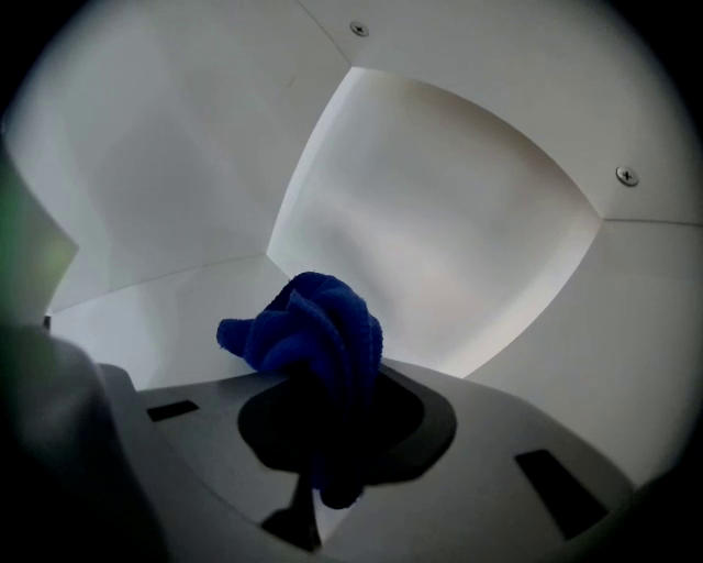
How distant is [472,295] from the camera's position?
12.1 centimetres

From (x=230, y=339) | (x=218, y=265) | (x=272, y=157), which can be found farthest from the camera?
(x=218, y=265)

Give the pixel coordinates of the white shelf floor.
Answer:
(144, 313)

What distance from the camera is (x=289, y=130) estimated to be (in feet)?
0.361

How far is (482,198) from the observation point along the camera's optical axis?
101mm

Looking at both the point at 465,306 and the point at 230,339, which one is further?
the point at 465,306

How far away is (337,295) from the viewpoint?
0.094 meters

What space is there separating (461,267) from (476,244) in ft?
0.070

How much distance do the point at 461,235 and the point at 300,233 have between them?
6.03 inches

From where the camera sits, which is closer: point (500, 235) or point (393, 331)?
point (500, 235)

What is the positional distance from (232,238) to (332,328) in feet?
0.453

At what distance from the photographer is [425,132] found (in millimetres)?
102

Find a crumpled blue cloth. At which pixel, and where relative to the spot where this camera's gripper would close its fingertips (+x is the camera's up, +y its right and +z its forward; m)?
(312, 330), offset (0.025, -0.014, -0.022)

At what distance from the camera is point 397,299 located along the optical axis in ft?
0.495

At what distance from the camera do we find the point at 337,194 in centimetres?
14.5

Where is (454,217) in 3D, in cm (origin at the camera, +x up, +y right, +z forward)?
(4.7, 7.8, 11.4)

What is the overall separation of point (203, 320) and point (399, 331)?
169 mm

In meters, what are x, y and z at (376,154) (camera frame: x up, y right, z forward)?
(0.105, 0.020, 0.122)

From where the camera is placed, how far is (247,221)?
14.2 cm
